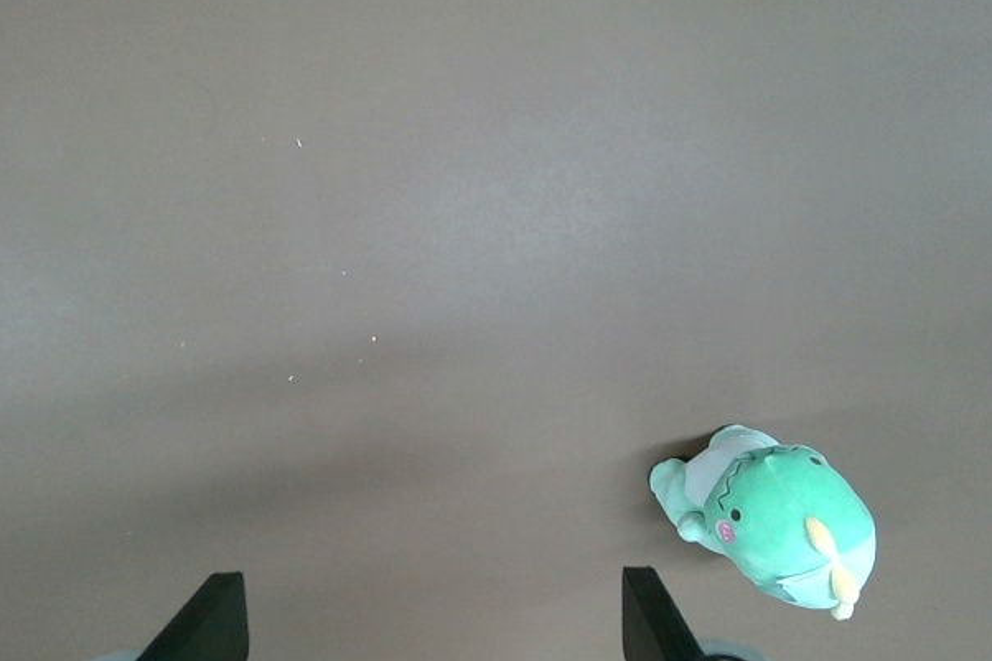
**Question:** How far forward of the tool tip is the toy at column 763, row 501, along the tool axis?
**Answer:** 25.4 centimetres.

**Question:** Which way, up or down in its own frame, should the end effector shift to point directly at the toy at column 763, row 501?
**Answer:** Down.

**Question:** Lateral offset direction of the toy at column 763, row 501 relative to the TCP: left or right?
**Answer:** Right.

